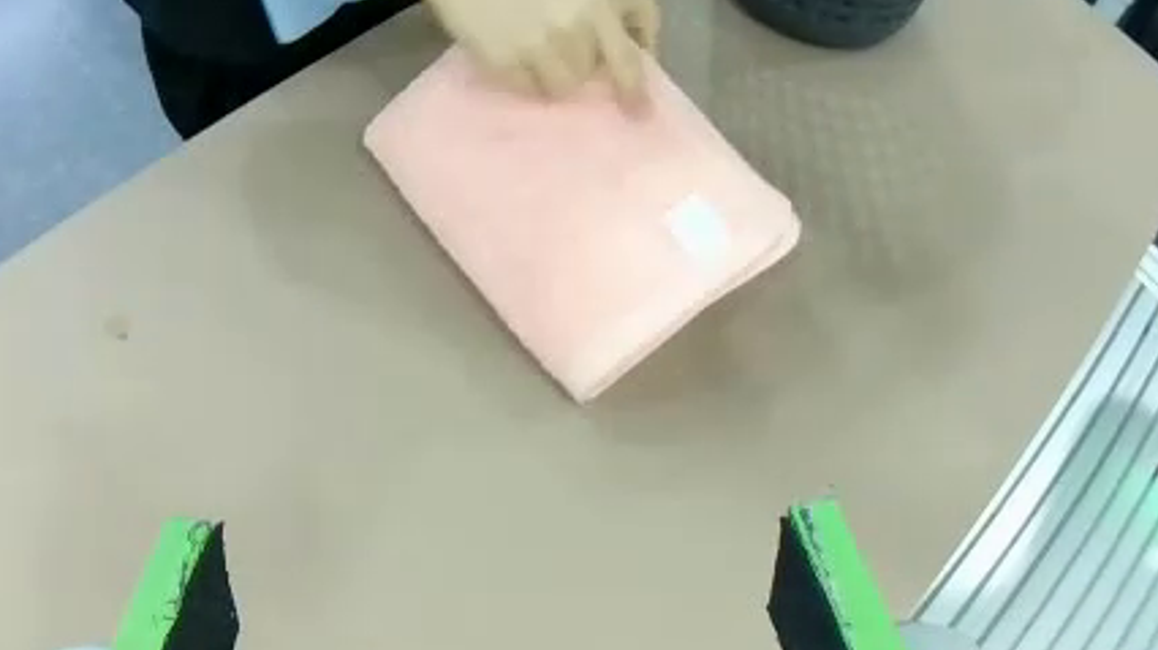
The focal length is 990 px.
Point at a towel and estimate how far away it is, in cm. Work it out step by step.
Location: (577, 216)
Edges: (468, 277), (685, 95)
Apparent size = √((685 − 468)² + (277 − 95)²) = 283 px
Physical size ≈ 19.7 cm
Distance = focal length × physical size ÷ apparent size = 990 × 19.7 ÷ 283 = 68.9 cm
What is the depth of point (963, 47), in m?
0.85
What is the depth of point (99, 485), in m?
0.57
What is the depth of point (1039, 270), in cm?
72.1
